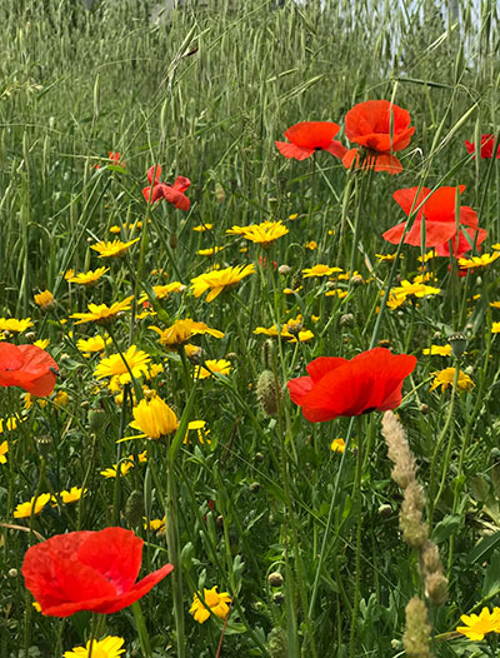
The camera is separated from the yellow daisy seen at column 183, row 333 by 81.4 cm.
Seen from the camera, the red poppy seen at column 88, row 572 lies at a depth of 57.3 cm.
By my estimate, the green seed pod seen at column 268, row 393 is 74.9 cm from the camera.
